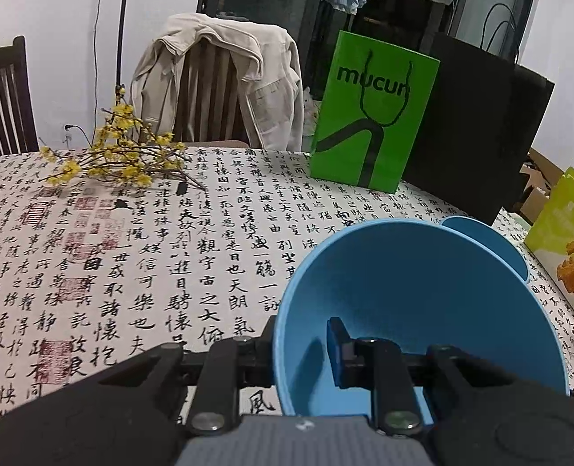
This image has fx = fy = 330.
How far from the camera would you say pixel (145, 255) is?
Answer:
Roughly 38.2 centimeters.
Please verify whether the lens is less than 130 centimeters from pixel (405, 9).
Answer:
No.
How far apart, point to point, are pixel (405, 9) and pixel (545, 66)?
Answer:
Approximately 158.0 centimeters.
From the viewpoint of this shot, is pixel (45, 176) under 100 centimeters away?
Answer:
Yes.
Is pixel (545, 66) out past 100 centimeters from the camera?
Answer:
Yes.
